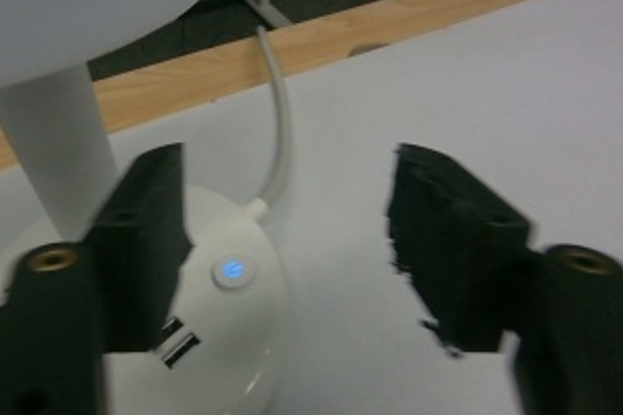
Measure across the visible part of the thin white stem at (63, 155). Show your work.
Physical size: about 2.1 cm
Edge pixels: (23, 168), (107, 142)
Size in the image = sqrt((107 - 23)^2 + (168 - 142)^2) = 88 px
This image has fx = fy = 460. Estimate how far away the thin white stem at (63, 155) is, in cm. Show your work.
Distance = focal length * physical size / size in the image = 460 * 2.1 / 88 = 11.0 cm
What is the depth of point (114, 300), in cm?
7.6
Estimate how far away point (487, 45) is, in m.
0.340
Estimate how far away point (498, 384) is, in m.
0.165
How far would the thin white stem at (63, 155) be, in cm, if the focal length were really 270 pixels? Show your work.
Distance = focal length * physical size / size in the image = 270 * 2.1 / 88 = 6.4 cm
